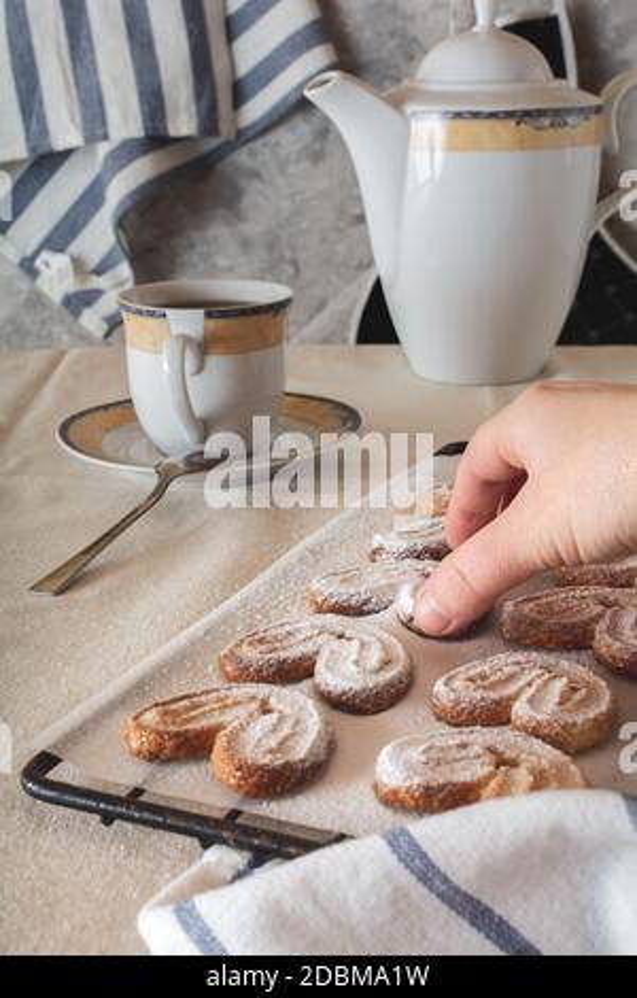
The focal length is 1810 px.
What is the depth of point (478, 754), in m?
0.615
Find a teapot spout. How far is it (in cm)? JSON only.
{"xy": [370, 153], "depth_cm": 96.5}
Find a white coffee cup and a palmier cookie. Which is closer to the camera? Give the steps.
White coffee cup: pixel (204, 357), depth ≈ 84.2 cm
Palmier cookie: pixel (468, 769), depth ≈ 60.9 cm
Depths: 60.9 < 84.2
Closer to the camera: palmier cookie
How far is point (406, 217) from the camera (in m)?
0.969
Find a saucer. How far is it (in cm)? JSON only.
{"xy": [143, 457], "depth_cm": 86.8}
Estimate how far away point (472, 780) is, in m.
0.605
